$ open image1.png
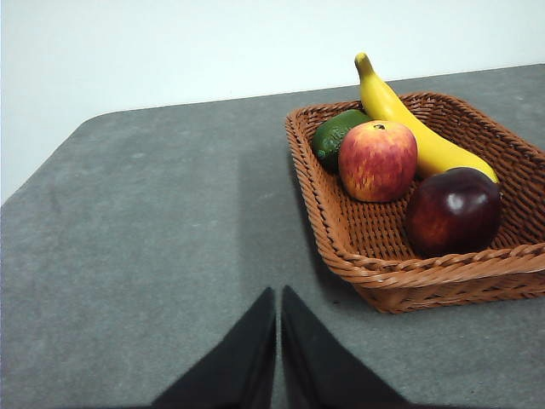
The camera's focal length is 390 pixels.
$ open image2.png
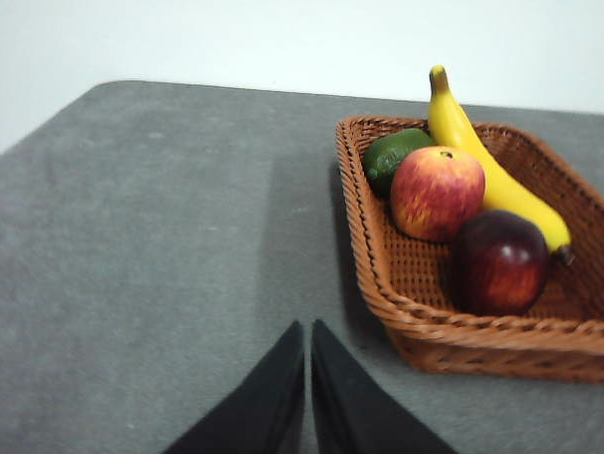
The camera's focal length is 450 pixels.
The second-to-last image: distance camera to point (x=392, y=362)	23.3 cm
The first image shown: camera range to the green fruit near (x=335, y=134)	38.6 cm
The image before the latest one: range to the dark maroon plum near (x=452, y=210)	25.8 cm
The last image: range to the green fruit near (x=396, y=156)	38.4 cm
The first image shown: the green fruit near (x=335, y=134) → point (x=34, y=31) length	54.1 cm
